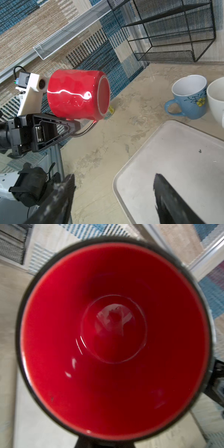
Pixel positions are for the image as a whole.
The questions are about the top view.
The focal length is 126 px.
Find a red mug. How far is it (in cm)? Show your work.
Location: (72, 95)
Edge pixels: (47, 94), (109, 97)
Size in the image = sqrt((109 - 47)**2 + (97 - 94)**2) = 62 px
Actual size ~ 10.9 cm
Depth = focal length * actual size / size in the image = 126 * 10.9 / 62 = 22.2 cm
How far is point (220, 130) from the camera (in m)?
0.324
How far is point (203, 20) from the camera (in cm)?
44.8
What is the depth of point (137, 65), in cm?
83.6
